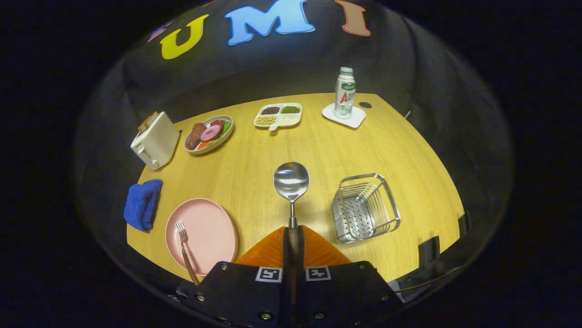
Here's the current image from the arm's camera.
How far from the camera would you say the spot at pixel (404, 102) is? (Unit: inches)
=> 22.4 inches
Please estimate how far the pink plate seen at (213, 232) lies from the spoon seen at (291, 181). (Unit: inches)
=> 8.9 inches
Is the pink plate seen at (213, 232) nearer the camera than the spoon seen at (291, 181), or is it the reverse?
=> the spoon
I want to know how far the white coaster seen at (352, 122) is from the fork seen at (183, 239). (Unit: inches)
=> 23.9 inches
Find the depth of the white coaster seen at (352, 122). (Unit: inches)
=> 16.8 inches
